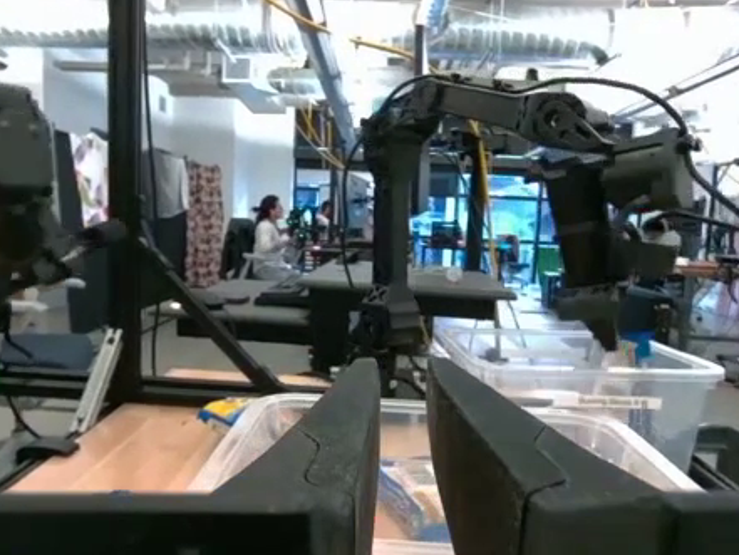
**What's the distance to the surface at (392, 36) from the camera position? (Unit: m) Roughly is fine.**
4.26

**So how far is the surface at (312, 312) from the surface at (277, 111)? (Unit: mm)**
4765

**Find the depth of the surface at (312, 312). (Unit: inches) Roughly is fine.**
43

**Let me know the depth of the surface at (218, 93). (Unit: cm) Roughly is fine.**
538

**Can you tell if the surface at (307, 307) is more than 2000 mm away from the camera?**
no

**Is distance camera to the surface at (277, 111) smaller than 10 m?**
yes

